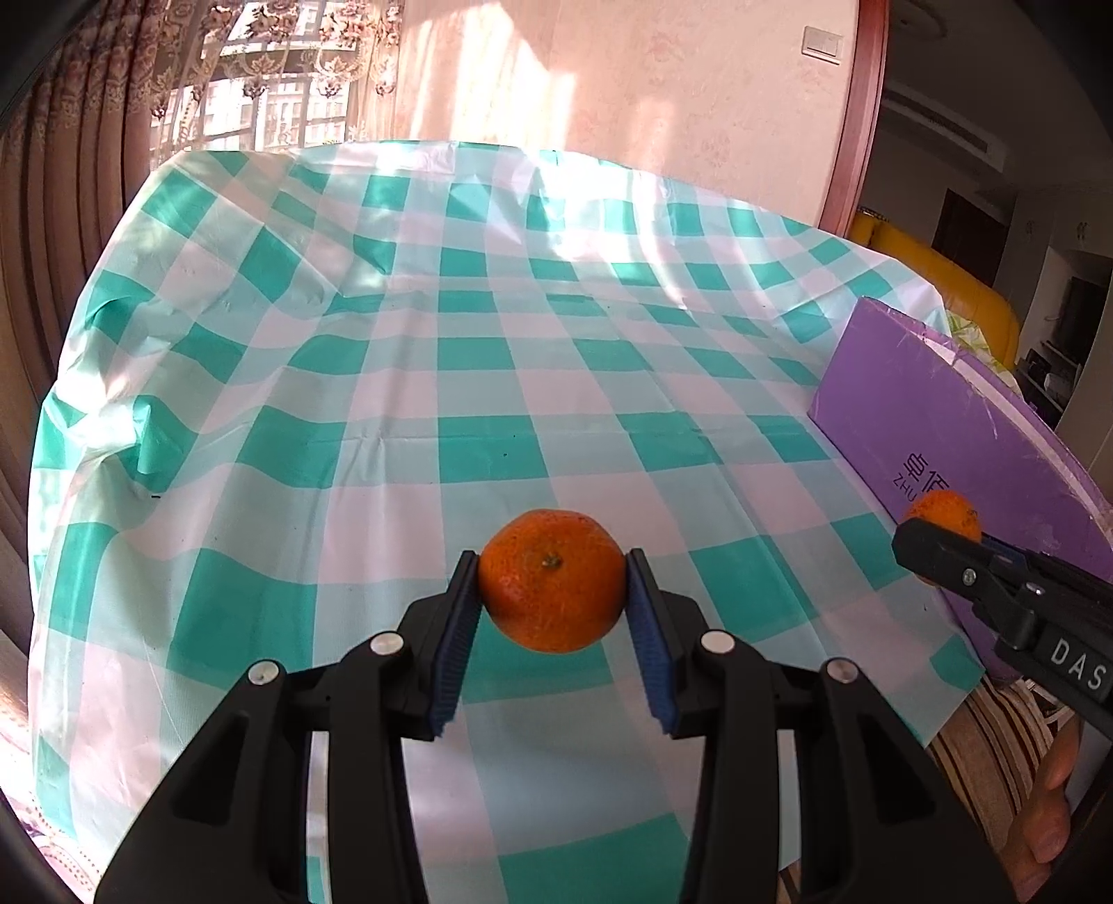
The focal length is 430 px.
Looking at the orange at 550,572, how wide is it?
38 millimeters
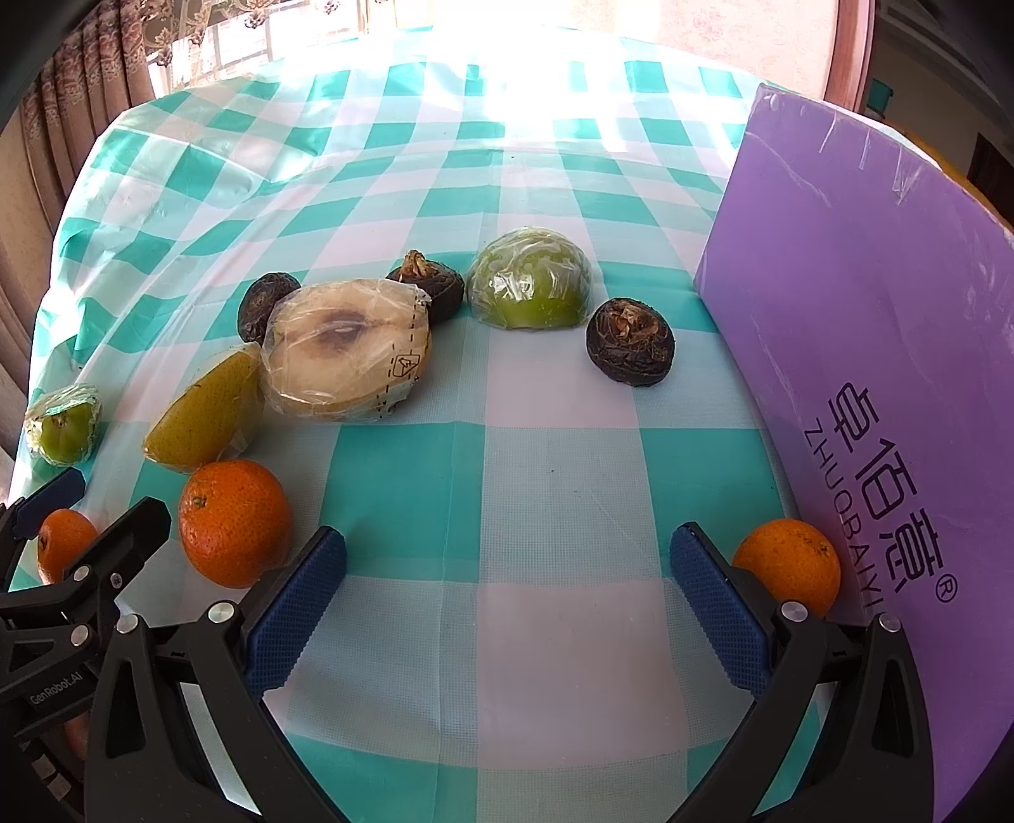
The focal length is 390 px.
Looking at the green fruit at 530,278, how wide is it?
53 millimeters
